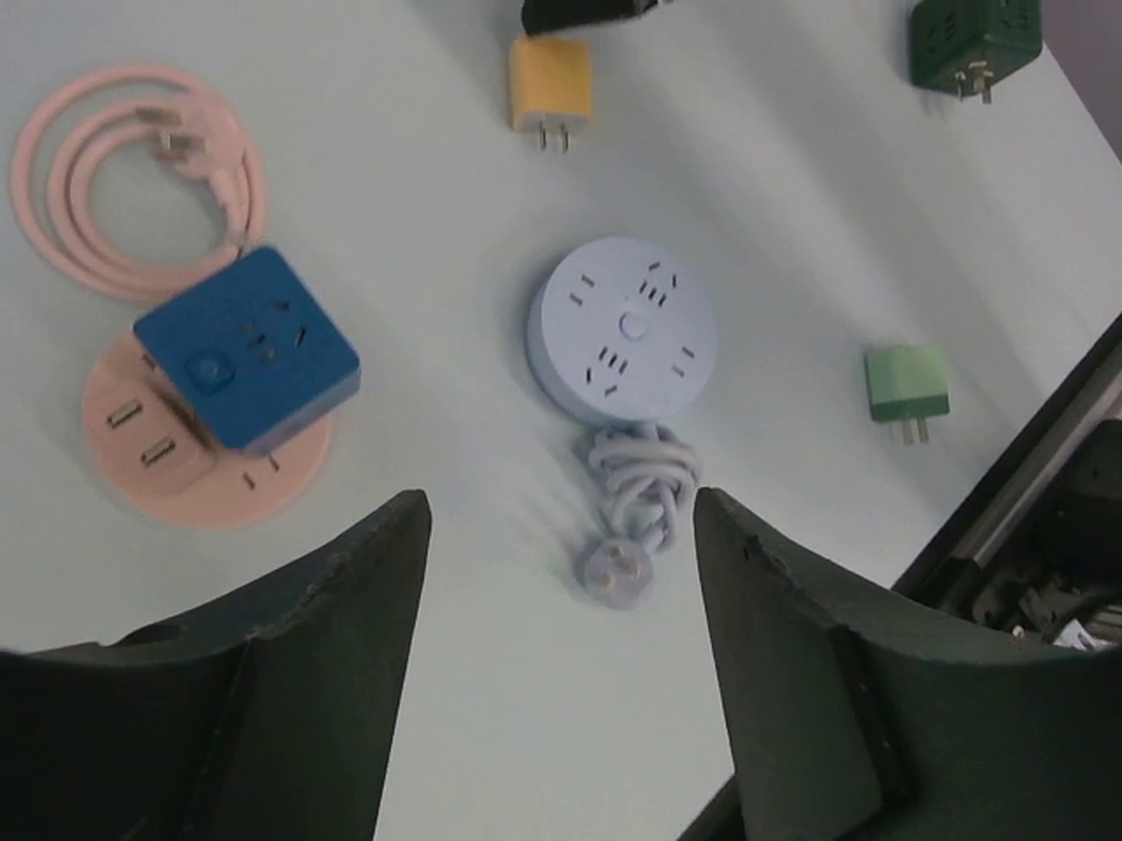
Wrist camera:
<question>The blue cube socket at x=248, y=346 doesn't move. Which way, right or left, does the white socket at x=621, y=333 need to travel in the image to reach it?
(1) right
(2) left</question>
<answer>2</answer>
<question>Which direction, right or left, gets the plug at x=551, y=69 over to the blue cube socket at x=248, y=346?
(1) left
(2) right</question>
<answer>1</answer>
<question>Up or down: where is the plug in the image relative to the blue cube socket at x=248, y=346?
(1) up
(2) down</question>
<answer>1</answer>
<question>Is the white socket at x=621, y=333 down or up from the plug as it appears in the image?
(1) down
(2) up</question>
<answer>1</answer>
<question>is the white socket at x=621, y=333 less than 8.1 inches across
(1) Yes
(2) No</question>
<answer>1</answer>
